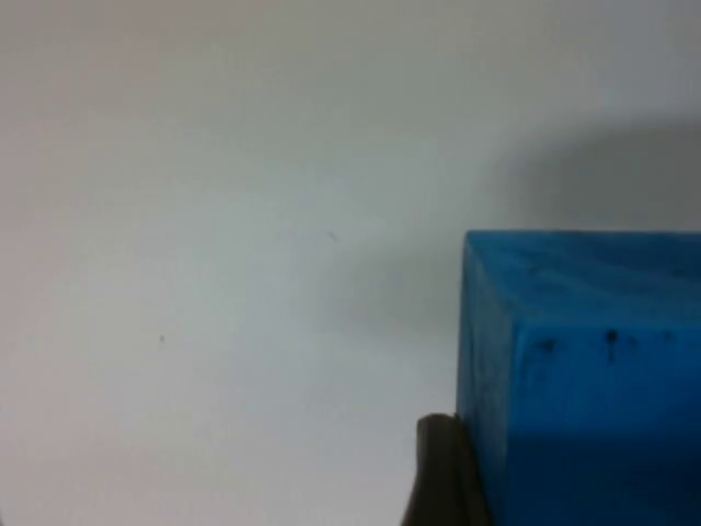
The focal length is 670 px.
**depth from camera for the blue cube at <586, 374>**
8.0 centimetres.

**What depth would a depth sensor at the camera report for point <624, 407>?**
8.1 centimetres.

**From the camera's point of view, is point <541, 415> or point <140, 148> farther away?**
Point <140, 148>.

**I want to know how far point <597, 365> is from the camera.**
8.0 centimetres.

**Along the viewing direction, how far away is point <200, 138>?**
15.0 centimetres.

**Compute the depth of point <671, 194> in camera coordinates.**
14.5 centimetres.

